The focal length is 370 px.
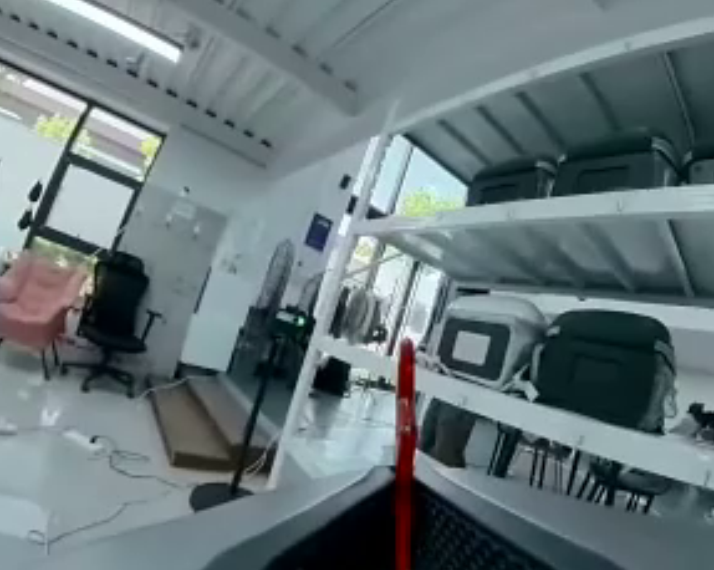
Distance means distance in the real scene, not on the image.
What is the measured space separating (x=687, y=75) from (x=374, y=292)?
4589 mm

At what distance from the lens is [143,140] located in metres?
3.765

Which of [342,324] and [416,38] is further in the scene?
[342,324]

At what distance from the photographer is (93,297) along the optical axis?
9.639ft

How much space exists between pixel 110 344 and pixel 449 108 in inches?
116.09

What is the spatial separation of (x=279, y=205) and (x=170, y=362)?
2.109 metres

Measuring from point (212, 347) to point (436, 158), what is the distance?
10.348 feet

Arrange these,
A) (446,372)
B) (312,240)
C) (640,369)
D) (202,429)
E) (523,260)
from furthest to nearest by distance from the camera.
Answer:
(312,240), (202,429), (523,260), (446,372), (640,369)

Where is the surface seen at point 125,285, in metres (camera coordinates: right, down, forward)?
(-2.070, 0.006, 3.128)

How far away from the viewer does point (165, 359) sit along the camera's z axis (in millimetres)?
3483

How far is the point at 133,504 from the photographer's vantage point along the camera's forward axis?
5.001 feet

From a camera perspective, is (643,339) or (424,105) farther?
(424,105)

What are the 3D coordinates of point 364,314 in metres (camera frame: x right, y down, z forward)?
(0.093, 0.389, 4.852)

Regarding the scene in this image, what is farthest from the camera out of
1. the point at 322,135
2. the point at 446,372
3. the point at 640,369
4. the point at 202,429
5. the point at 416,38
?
the point at 322,135

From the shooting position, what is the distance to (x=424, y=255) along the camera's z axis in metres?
1.397

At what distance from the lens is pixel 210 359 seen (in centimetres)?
377.2

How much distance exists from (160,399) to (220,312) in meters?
1.188

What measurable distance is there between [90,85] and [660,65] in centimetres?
467.6

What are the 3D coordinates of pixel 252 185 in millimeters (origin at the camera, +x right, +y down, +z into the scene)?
(-1205, -1133, 4181)

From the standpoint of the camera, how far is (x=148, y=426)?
242.1 cm

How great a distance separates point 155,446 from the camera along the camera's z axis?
2182mm

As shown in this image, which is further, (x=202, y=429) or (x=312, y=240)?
(x=312, y=240)

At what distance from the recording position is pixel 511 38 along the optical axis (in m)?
1.700
